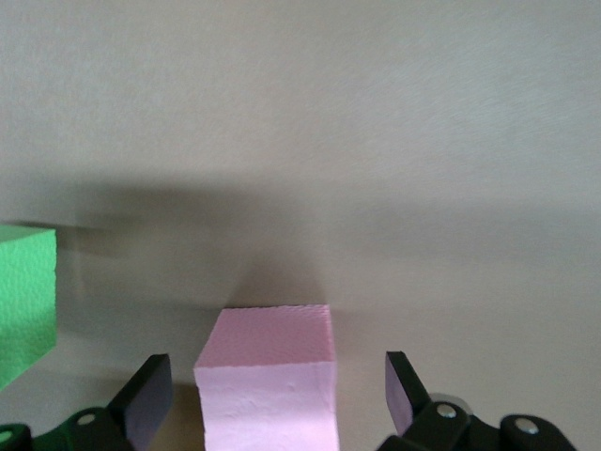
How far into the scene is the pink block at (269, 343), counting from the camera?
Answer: 16.5cm.
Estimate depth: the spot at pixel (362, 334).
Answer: 21.1cm.
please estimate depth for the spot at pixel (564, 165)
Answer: 19.2cm.
